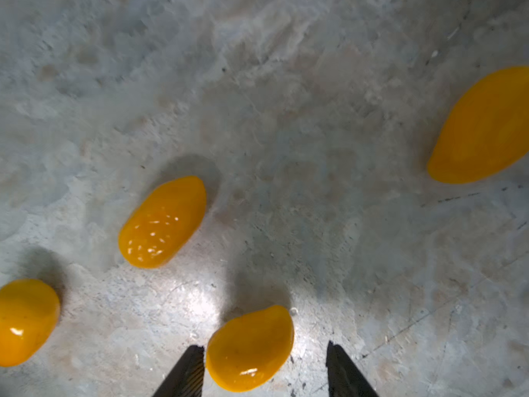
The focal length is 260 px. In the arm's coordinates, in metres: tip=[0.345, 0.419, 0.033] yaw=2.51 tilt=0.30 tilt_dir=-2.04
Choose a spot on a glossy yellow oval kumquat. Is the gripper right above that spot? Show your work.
Glossy yellow oval kumquat: at (165, 220)
Spot straight below the gripper: (260, 351)
Error right in the image: about -0.033 m
Error up in the image: about 0.047 m
Image right, in the arm's axes = (cos(yaw), sin(yaw)) = (cos(2.51), sin(2.51)) = (-0.807, 0.590)
Image up, in the arm's axes = (-sin(yaw), cos(yaw)) = (-0.590, -0.807)
Move = error right * image right + error up * image up = -0.033 * (-0.807, 0.590) + 0.047 * (-0.590, -0.807) = (-0.001, -0.057) m
Goal = tip + move = (0.345, 0.419) + (-0.001, -0.057) = (0.344, 0.362) m
Length of the move = sqrt((-0.001)^2 + (-0.057)^2) = 0.057 m
Lined up (within 0.02 m)? 0.057 >= 0.02, so no
